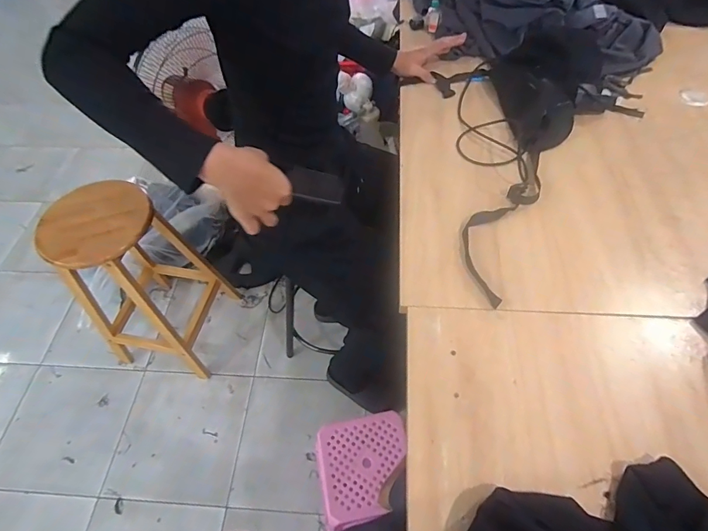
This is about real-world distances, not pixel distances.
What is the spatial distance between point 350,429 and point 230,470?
44.4 centimetres

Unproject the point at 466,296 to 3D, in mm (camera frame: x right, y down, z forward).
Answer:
(190, 53, 693)

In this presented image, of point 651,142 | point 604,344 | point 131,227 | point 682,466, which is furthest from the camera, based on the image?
point 131,227

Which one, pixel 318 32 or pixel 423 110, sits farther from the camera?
pixel 423 110

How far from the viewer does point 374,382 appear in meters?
1.34

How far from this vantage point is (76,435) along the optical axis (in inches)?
51.52

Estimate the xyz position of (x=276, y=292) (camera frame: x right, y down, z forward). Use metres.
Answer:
(-0.301, 0.103, 1.596)

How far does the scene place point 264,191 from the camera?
1.972ft

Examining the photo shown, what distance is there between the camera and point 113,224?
1006mm

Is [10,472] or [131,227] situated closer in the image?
[131,227]

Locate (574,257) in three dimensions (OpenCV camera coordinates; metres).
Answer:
(0.402, -0.014, 0.750)

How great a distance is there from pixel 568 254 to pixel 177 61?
104.2cm

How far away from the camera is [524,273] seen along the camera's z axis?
726 millimetres

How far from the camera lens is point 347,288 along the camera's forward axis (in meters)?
1.41

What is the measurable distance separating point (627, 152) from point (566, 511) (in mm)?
736

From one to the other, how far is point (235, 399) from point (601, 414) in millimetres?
1095

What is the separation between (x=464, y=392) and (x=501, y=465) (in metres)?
0.10

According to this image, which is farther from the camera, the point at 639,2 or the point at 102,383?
the point at 102,383

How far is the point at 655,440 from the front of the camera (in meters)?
0.56

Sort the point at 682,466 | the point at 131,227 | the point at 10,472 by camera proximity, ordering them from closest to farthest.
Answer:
the point at 682,466
the point at 131,227
the point at 10,472

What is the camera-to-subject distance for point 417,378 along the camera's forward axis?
2.035 feet

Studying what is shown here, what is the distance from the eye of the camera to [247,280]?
5.468 feet

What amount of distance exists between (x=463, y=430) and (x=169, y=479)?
103.3 cm
